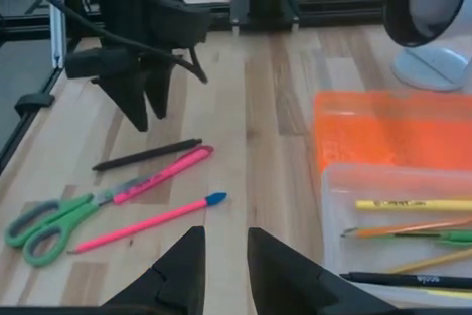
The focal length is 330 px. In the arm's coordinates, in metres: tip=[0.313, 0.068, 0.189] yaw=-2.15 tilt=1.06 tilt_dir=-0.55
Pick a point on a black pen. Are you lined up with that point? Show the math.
Black pen: at (360, 277)
Going straight down, the gripper lands: below the image
Gap right in the image ≈ 0.125 m
Gap up in the image ≈ 0.067 m
Image right, in the arm's axes = (cos(yaw), sin(yaw)) = (cos(-2.15), sin(-2.15)) = (-0.547, -0.837)
Image up, in the arm's axes = (-sin(yaw), cos(yaw)) = (0.837, -0.547)
Move = gap right × image right + gap up × image up = 0.125 × (-0.547, -0.837) + 0.067 × (0.837, -0.547) = (-0.012, -0.141) m
Target = tip + move = (0.313, 0.068) + (-0.012, -0.141) = (0.301, -0.073) m
Distance to move = √((-0.012)² + (-0.141)²) = 0.142 m
Lined up (within 0.02 m)? 0.142 ≥ 0.02, so no
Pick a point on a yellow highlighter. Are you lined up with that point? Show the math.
Yellow highlighter: at (376, 205)
Going straight down, the gripper lands: below the image
Gap right in the image ≈ 0.166 m
Gap up in the image ≈ 0.146 m
Image right, in the arm's axes = (cos(yaw), sin(yaw)) = (cos(-2.15), sin(-2.15)) = (-0.547, -0.837)
Image up, in the arm's axes = (-sin(yaw), cos(yaw)) = (0.837, -0.547)
Move = gap right × image right + gap up × image up = 0.166 × (-0.547, -0.837) + 0.146 × (0.837, -0.547) = (0.031, -0.219) m
Target = tip + move = (0.313, 0.068) + (0.031, -0.219) = (0.344, -0.151) m
Distance to move = √(0.031² + (-0.219)²) = 0.221 m
Lined up (within 0.02 m)? 0.221 ≥ 0.02, so no
